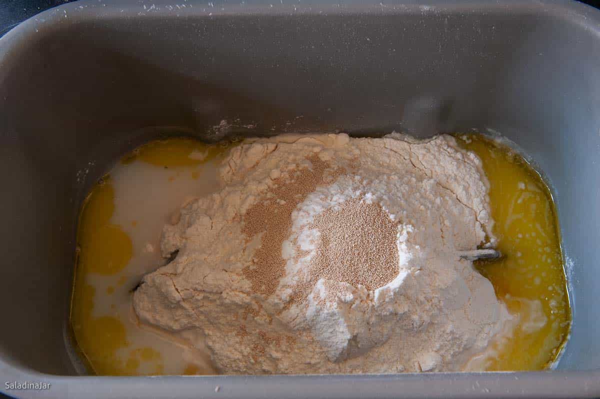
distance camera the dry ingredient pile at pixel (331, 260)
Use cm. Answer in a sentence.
The depth of the dry ingredient pile at pixel (331, 260) is 31.6 cm.
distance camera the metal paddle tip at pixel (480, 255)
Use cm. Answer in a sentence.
The depth of the metal paddle tip at pixel (480, 255) is 34.6 cm.
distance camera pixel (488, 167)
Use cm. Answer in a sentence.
The depth of pixel (488, 167) is 36.9 cm.
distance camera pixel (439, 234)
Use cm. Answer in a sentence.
The depth of pixel (439, 234) is 33.5 cm.
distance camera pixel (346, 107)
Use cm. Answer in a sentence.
The depth of pixel (346, 107) is 36.2 cm.
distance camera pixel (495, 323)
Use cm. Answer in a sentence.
The depth of pixel (495, 323) is 33.8 cm.
